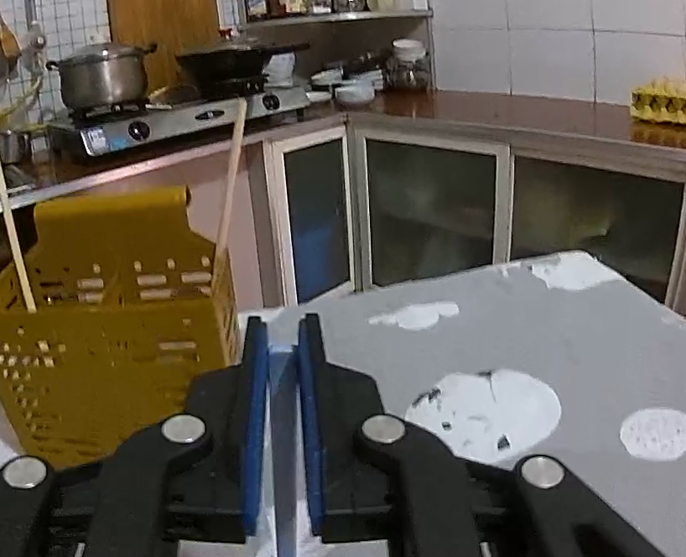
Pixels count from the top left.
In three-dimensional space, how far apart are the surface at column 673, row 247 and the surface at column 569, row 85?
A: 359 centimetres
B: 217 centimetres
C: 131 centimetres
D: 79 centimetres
D
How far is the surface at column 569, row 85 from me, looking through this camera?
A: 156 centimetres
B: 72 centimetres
A
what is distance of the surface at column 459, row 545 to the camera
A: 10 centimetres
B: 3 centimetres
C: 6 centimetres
C
